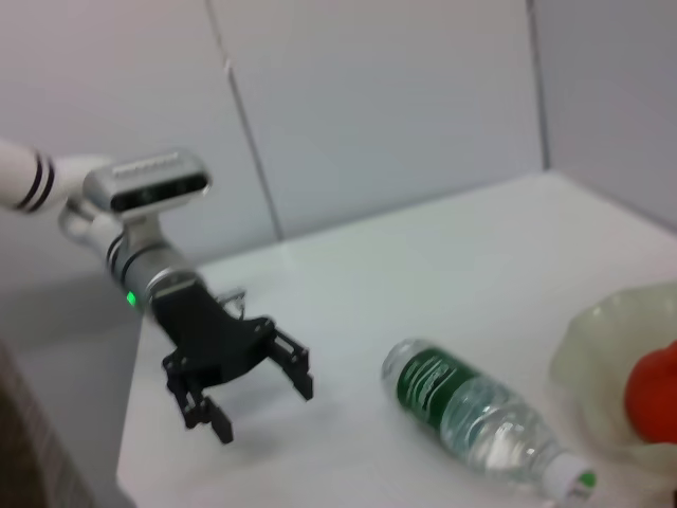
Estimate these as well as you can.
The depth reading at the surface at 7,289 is eighty-six centimetres.
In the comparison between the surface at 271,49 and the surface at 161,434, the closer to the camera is the surface at 161,434.
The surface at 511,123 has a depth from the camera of ninety-one centimetres.
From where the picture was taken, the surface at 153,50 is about eighty centimetres away.
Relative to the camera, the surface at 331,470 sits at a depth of forty-nine centimetres.
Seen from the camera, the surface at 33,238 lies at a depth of eighty-four centimetres.
